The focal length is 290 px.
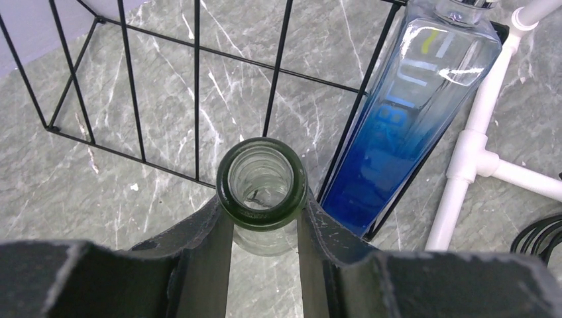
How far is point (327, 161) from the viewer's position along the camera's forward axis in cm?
41.7

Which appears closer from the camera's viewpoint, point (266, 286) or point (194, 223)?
point (194, 223)

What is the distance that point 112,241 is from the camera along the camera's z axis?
0.426 m

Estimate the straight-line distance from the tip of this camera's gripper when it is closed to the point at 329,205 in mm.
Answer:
193

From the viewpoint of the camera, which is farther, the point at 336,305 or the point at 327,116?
the point at 327,116

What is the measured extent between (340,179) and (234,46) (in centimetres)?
28.2

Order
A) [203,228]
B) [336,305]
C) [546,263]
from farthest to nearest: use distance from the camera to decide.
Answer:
[546,263]
[203,228]
[336,305]

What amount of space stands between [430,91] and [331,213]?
0.182 meters

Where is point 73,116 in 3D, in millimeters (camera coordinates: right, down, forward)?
(-330, -71, 452)

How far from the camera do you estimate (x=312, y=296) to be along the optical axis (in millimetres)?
84

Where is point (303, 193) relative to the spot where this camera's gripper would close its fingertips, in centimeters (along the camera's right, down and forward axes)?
(1.6, -0.3, -1.9)

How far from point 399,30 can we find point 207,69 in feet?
1.059

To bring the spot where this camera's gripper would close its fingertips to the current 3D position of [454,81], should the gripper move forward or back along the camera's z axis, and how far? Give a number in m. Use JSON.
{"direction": "forward", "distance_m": 0.040}

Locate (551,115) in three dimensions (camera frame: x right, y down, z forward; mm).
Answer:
(386, -64, 402)

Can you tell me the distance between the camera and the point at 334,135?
1.378 feet

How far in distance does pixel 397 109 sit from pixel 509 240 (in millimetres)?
321

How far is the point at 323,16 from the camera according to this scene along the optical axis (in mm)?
440

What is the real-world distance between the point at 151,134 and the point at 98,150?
0.291 ft

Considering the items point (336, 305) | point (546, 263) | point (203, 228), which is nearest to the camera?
point (336, 305)

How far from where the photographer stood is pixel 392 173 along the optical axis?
0.262 m

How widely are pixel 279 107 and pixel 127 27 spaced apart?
271 mm

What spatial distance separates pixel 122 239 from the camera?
426mm

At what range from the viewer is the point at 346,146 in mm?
276

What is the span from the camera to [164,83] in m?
0.447

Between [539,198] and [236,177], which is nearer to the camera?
[236,177]

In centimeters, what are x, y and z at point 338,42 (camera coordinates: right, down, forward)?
(8.9, -18.1, 43.5)

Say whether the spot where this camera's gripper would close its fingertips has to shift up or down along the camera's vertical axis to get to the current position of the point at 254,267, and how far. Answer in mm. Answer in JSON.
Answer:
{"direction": "down", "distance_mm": 136}
